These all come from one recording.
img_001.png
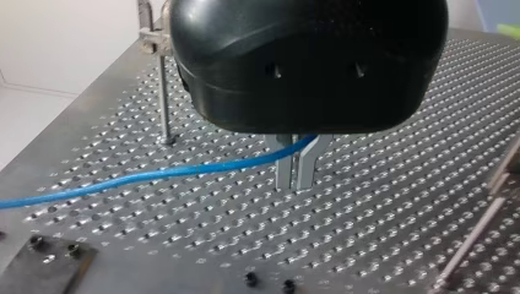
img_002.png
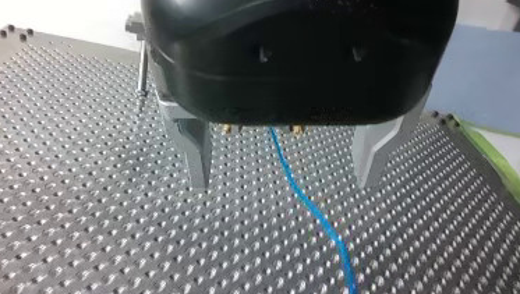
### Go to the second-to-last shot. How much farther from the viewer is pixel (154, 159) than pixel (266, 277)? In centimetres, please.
9.3 centimetres

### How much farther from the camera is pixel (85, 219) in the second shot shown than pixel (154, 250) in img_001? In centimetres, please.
7.4 centimetres

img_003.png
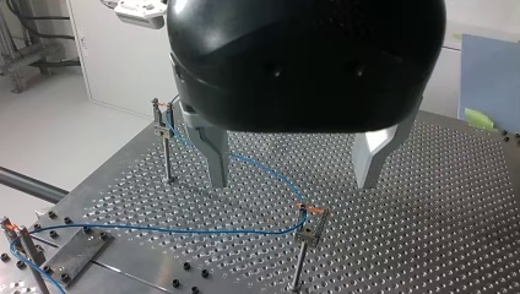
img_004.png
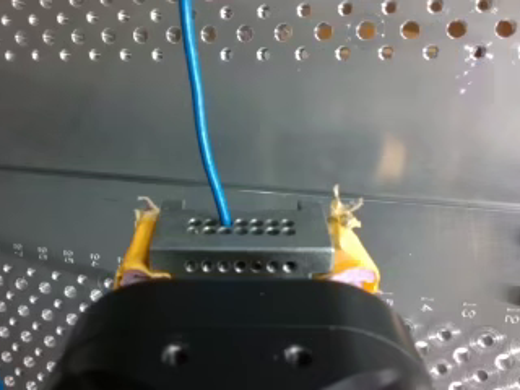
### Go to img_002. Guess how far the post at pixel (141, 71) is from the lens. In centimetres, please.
59.7 centimetres

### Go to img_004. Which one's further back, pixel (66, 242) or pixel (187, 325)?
pixel (66, 242)

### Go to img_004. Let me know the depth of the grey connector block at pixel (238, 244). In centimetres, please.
11.3 centimetres

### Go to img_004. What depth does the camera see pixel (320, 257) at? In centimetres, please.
11.2 centimetres

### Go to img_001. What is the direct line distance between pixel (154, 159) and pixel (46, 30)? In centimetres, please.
141.2 centimetres

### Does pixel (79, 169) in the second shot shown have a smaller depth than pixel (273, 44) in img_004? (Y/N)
N

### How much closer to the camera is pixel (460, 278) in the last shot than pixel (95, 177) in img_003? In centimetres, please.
43.3 centimetres

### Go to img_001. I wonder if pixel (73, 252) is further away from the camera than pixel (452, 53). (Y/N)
N

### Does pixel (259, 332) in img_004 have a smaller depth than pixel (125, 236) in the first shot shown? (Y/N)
Y

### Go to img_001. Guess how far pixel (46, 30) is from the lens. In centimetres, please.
147.8 centimetres

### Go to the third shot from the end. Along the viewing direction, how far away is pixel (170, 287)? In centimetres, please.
33.7 centimetres

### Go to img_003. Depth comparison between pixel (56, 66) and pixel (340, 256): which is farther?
pixel (56, 66)

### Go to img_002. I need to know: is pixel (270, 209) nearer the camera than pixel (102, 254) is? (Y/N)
N

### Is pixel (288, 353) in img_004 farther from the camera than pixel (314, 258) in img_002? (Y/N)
N

